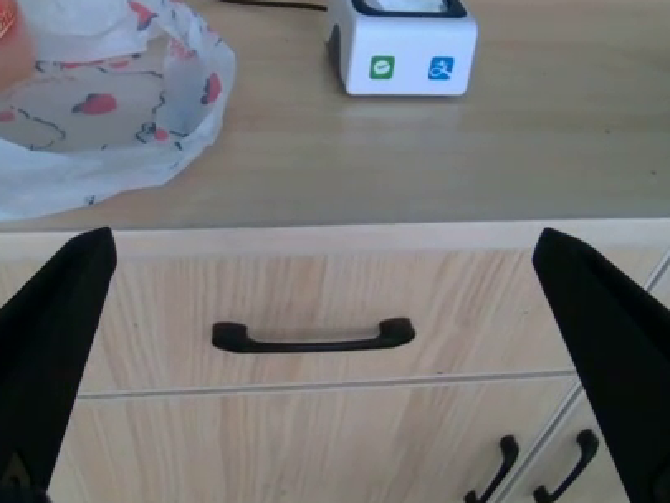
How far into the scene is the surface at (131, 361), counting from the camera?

33.1 centimeters.

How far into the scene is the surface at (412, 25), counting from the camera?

38.8 centimeters.

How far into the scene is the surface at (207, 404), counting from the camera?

37.4 centimeters.

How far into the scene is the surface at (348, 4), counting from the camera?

39.5 centimeters.

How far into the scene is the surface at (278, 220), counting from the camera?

28.2 centimeters.

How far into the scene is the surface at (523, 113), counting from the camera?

41.6 centimeters.

